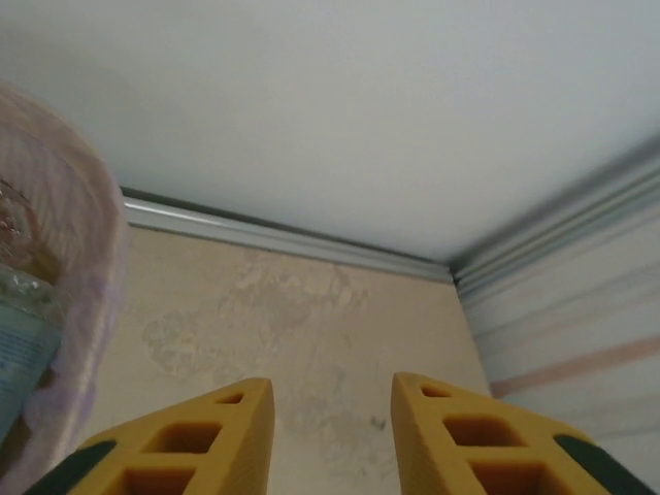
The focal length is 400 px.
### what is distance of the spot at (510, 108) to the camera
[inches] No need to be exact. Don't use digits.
Twenty-three inches.

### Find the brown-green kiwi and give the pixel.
Not visible.

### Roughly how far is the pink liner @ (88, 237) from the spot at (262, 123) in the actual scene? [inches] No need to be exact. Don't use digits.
Fifteen inches.

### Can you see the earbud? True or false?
False.

